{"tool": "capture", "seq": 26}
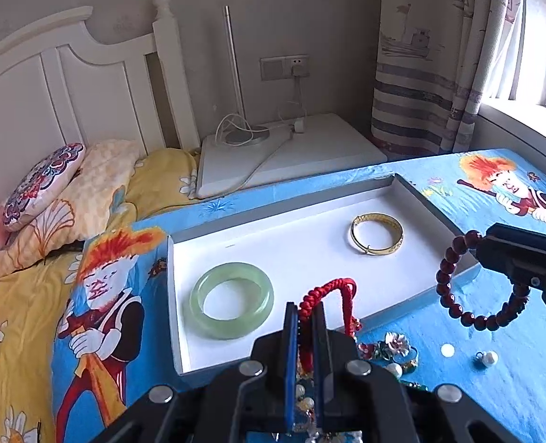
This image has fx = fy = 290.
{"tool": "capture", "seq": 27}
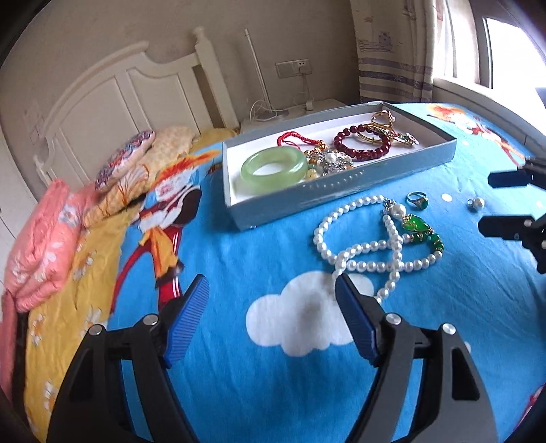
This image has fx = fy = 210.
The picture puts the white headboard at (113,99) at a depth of 0.712 metres.
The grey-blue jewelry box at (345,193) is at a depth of 0.188 metres.
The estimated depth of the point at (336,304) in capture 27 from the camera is 0.127 metres.
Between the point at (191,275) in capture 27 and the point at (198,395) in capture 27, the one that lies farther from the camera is the point at (191,275) in capture 27.
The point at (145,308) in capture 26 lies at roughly 0.275 metres from the camera.
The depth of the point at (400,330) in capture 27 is 0.061 metres.
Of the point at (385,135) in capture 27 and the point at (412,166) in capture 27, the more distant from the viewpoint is the point at (385,135) in capture 27.
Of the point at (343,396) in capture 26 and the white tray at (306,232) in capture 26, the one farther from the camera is the white tray at (306,232) in capture 26.
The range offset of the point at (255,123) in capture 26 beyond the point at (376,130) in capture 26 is 0.208 metres.
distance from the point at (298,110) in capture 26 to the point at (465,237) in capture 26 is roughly 0.999 metres
